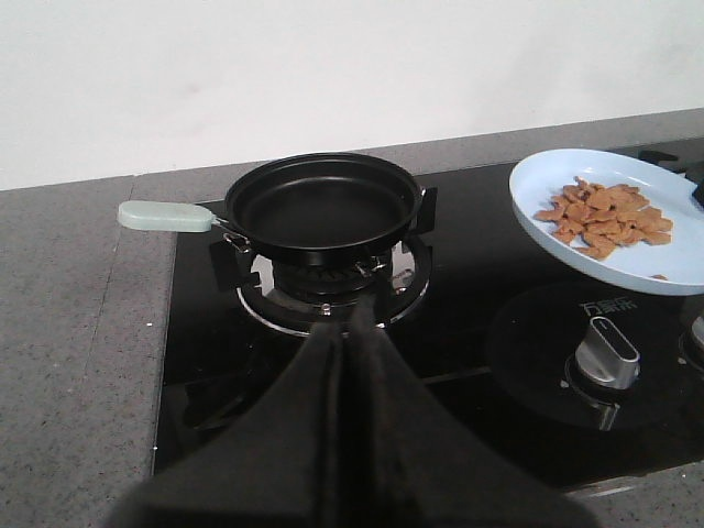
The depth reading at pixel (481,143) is 75 centimetres.
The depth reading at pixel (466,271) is 50 centimetres.
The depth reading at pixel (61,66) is 60 centimetres.
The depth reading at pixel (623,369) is 36 centimetres.
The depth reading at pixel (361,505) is 8 centimetres.
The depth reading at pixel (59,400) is 40 centimetres.
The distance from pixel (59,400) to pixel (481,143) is 58 centimetres.
